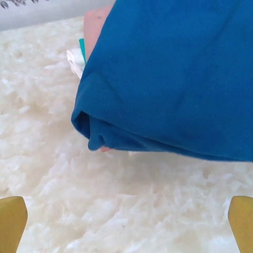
- Say whether the arm needs to shift left or right to align with the pink t-shirt at pixel column 96, row 24. Answer in a sentence.
- To center on the pink t-shirt at pixel column 96, row 24, the arm must translate left.
- Say whether the arm needs to shift left or right to align with the folded blue t-shirt at pixel column 179, row 79. Answer in a sentence.
- To center on the folded blue t-shirt at pixel column 179, row 79, the arm must translate right.
- Teleop check — nudging the hand 0.3 meters forward, would it still be short of the folded blue t-shirt at pixel column 179, row 79?
- no
- how far in front of the tool tip is the pink t-shirt at pixel column 96, row 24, along the approach
(Unit: metres) Answer in a sentence.
- Looking down the gripper's axis, the fingertips are behind the pink t-shirt at pixel column 96, row 24 by 0.269 meters.
